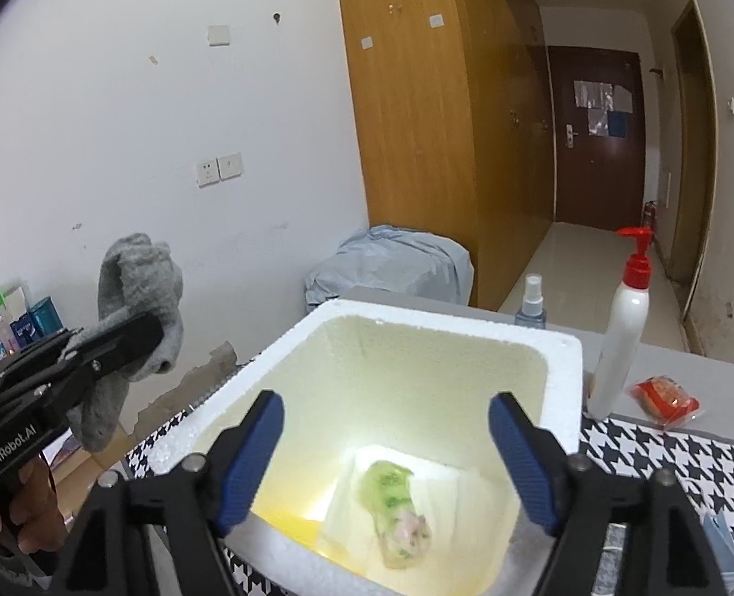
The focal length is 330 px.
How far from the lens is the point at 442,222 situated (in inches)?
56.32

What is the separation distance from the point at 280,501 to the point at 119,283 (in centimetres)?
17.8

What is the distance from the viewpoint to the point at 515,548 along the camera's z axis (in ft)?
0.24

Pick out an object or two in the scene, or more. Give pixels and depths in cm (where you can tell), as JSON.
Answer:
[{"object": "red packet", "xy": [665, 399]}, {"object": "small spray bottle", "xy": [532, 302], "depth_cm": 31.1}]

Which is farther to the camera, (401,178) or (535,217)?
(535,217)

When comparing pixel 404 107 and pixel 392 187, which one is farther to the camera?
pixel 392 187

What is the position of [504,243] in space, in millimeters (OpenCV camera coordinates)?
(764, -309, 1718)

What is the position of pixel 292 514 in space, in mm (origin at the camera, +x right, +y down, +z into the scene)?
(-59, 165, 208)

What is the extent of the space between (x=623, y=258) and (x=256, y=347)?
9.547ft

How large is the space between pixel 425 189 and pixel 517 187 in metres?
0.78

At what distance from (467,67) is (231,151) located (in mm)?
951

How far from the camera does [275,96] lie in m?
1.08

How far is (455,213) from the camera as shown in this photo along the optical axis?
137.0 centimetres

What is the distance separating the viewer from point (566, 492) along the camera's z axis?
0.192ft

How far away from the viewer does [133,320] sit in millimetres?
124

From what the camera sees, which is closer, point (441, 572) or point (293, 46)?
point (441, 572)

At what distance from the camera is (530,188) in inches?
82.63

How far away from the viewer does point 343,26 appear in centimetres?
120.7
